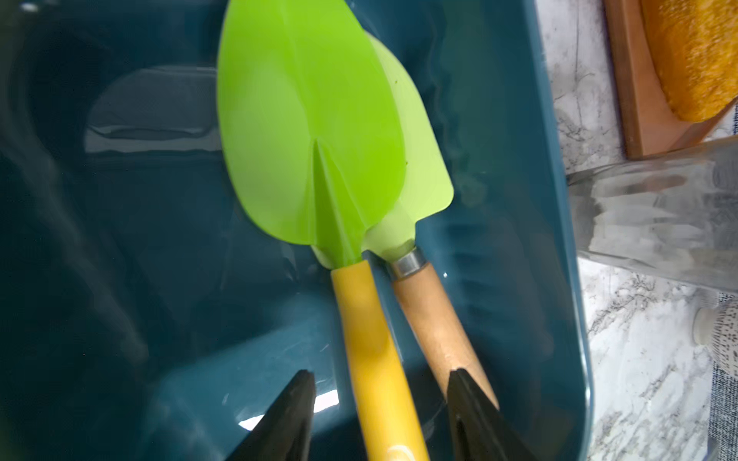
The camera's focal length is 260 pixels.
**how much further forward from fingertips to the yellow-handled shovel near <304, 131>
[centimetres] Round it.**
approx. 3 centimetres

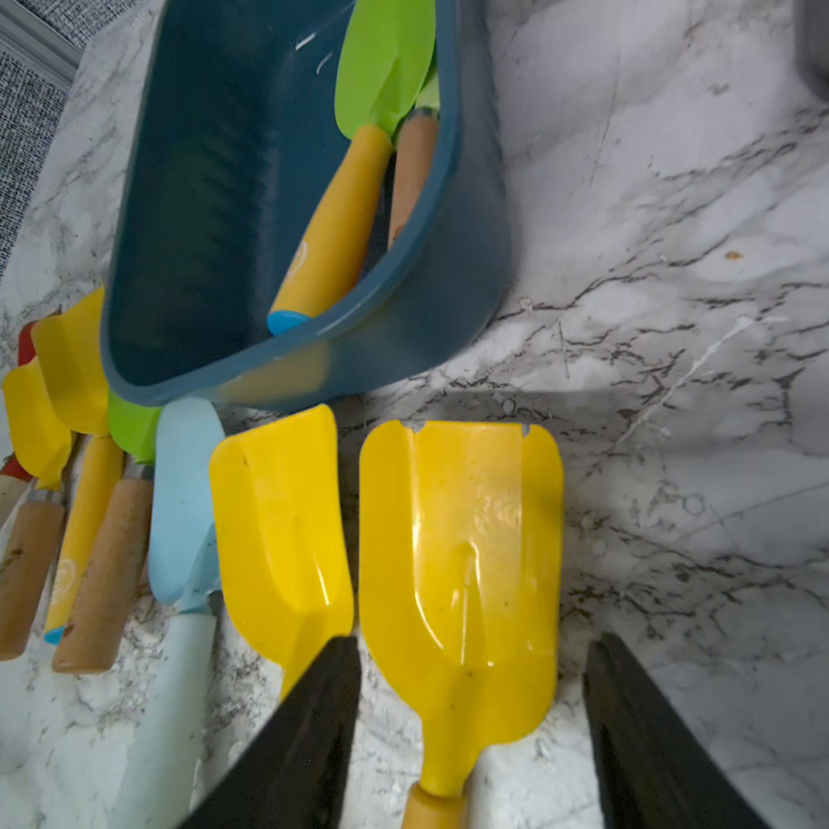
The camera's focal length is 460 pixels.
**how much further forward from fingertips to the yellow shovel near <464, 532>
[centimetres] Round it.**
approx. 5 centimetres

